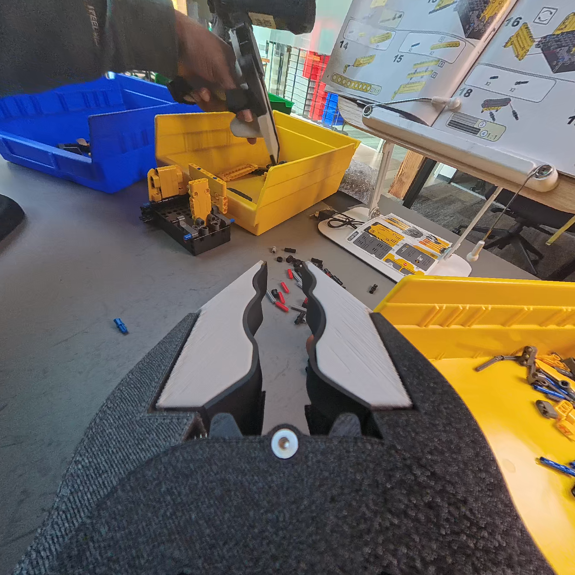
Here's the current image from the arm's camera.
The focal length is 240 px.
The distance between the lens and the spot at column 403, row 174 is 233.8 cm.
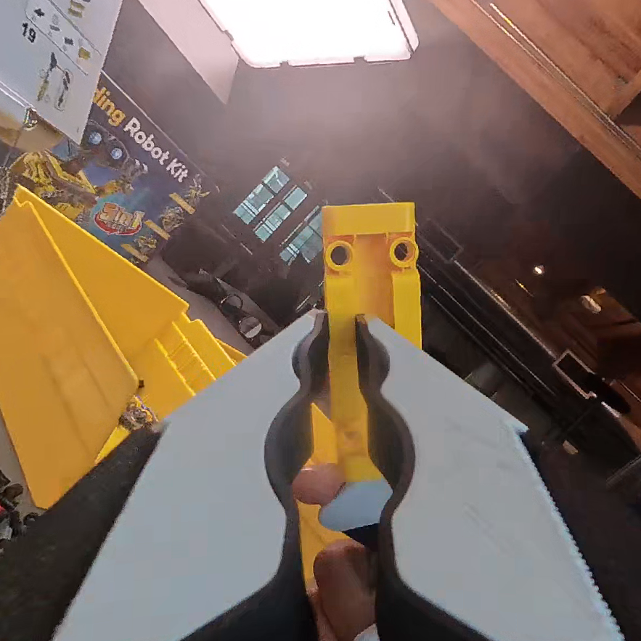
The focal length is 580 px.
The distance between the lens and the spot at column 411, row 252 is 14.8 cm.
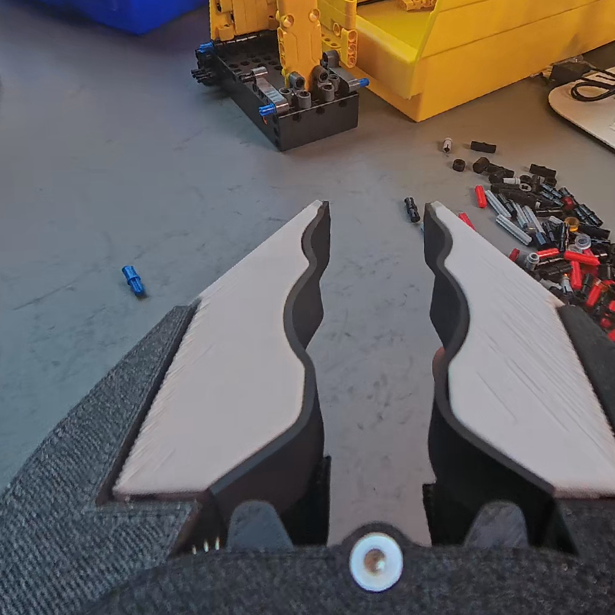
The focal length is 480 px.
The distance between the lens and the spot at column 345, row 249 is 23.9 cm.
